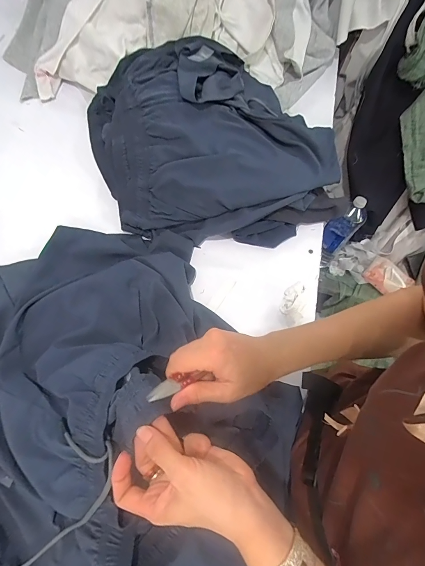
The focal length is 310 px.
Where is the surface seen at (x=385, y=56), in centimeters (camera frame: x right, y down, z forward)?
(40.5, -53.2, 72.6)

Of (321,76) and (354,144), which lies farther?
(354,144)

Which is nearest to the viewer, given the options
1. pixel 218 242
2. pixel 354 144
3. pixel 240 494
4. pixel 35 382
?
pixel 240 494

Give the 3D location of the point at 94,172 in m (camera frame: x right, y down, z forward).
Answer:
(-0.234, -0.219, 0.612)

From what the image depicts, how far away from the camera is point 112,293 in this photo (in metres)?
0.48

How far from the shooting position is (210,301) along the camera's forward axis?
1.750ft

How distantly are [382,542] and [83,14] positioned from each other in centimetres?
86.6

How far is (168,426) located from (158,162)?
41.8 cm

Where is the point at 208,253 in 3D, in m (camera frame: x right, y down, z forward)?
(-0.007, -0.055, 0.567)

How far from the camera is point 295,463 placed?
0.40 m

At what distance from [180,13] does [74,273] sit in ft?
1.77

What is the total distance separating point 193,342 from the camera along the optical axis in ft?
1.05

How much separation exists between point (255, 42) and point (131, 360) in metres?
0.71

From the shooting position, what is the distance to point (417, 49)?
0.69 metres

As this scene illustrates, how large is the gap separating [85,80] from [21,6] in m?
0.31

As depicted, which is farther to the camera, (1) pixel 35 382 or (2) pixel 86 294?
(2) pixel 86 294

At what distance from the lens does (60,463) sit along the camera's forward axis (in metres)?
0.36

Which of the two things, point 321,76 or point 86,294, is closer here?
point 86,294

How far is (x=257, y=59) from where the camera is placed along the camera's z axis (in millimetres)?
666

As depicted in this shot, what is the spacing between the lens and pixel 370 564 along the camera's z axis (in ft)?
0.69

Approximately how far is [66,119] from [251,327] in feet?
1.90

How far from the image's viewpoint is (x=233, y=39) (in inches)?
26.03

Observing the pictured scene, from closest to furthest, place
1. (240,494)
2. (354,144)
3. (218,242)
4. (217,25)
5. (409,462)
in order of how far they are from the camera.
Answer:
(409,462), (240,494), (218,242), (217,25), (354,144)
